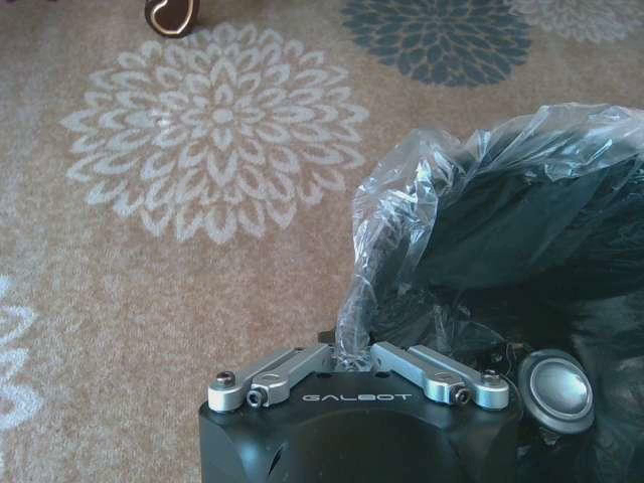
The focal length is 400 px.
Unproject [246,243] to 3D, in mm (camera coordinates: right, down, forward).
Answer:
(-101, -6, 515)

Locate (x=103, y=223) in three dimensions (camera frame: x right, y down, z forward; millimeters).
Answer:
(-285, -31, 508)

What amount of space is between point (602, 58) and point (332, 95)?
1.805 feet

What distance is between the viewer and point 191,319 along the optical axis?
46.3cm

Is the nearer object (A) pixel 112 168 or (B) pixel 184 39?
(A) pixel 112 168

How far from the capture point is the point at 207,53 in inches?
26.37

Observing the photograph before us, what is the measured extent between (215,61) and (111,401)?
53.8cm

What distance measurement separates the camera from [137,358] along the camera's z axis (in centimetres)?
43.7

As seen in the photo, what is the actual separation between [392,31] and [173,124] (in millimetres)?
446

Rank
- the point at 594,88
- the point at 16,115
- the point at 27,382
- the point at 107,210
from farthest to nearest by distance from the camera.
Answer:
the point at 594,88 > the point at 16,115 > the point at 107,210 > the point at 27,382

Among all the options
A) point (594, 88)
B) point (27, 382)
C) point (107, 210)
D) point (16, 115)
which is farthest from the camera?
point (594, 88)

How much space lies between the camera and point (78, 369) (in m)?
0.427

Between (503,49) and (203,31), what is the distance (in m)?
0.557

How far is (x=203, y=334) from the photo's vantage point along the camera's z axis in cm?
45.7

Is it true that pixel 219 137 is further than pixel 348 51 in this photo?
No

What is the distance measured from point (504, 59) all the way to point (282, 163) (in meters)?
0.486

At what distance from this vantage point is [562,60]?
75.0cm

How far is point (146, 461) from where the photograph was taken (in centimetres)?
39.4

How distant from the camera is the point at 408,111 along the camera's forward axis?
65.2 centimetres

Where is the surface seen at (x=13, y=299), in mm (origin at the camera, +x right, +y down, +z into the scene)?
(-359, 60, 454)

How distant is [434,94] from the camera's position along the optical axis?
2.219ft

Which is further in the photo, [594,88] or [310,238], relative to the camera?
[594,88]

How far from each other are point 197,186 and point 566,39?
2.530ft
